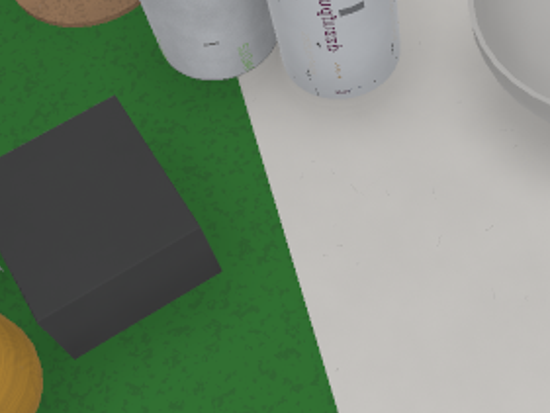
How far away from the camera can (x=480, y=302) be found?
0.503 meters

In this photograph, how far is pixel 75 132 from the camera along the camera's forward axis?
53.1 centimetres

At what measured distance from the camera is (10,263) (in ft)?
1.638

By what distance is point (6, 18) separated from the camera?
64.9cm

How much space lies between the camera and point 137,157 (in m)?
0.517

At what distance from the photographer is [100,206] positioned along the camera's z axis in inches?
19.95
